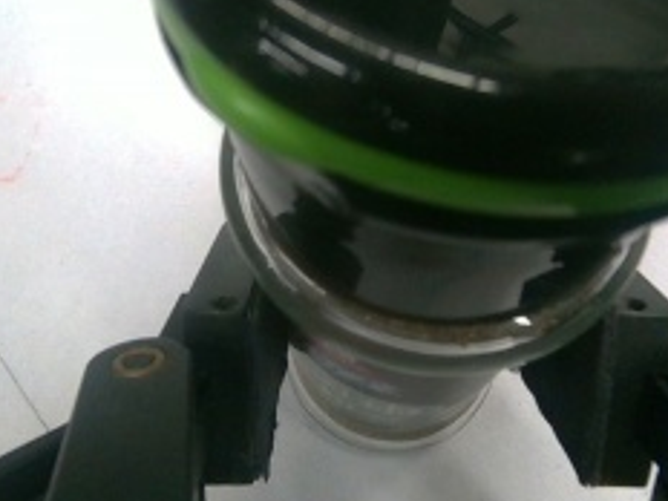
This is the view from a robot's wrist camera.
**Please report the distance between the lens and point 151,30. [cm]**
About 16.8 centimetres.

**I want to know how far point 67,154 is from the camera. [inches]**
About 6.0 inches.

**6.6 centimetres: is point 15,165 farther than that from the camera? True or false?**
True.

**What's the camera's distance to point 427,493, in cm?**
About 12.1 centimetres.

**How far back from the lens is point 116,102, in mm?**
About 159 millimetres.

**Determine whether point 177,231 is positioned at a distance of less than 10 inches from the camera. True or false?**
True.

